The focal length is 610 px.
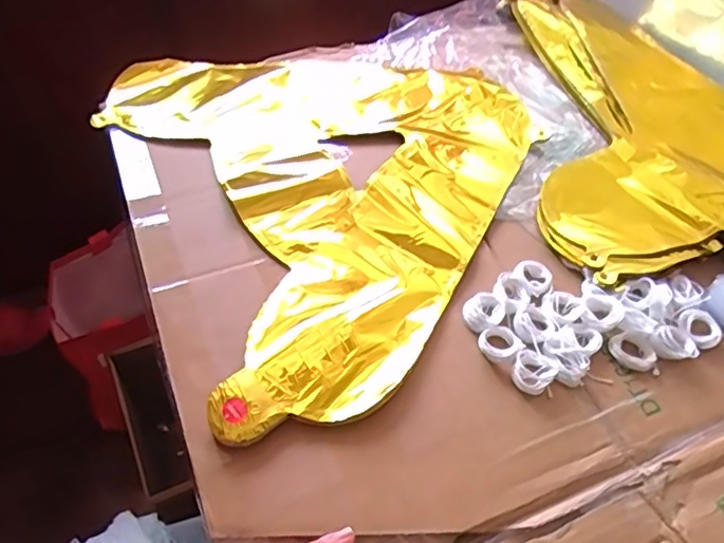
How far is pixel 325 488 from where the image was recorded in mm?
358

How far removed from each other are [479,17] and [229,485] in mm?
571

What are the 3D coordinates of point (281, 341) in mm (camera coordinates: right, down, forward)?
(-53, 47, 405)

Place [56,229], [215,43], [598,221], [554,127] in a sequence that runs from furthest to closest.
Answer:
[56,229] → [215,43] → [554,127] → [598,221]

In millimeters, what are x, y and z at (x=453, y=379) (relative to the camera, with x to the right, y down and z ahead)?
(60, 71, 401)

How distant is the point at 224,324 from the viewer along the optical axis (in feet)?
1.38

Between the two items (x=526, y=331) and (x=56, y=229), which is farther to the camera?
(x=56, y=229)

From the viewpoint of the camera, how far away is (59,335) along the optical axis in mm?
926

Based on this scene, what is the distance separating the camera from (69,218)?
3.880 feet

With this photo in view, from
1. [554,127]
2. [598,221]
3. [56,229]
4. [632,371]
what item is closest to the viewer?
[632,371]

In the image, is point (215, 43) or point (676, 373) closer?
point (676, 373)

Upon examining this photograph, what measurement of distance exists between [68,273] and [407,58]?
70.0 cm

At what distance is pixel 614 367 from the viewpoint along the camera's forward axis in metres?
0.42

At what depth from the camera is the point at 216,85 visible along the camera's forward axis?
0.58 meters

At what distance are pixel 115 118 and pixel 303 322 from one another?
0.938 feet

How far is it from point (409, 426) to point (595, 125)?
36.6cm

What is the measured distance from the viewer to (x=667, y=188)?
517 mm

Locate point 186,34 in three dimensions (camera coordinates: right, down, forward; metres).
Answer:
(-0.297, -0.402, 1.035)

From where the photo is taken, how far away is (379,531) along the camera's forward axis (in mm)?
344

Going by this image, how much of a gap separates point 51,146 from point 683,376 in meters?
1.03

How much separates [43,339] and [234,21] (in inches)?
28.46

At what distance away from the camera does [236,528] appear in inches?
13.45

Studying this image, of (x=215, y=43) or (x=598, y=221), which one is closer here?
(x=598, y=221)
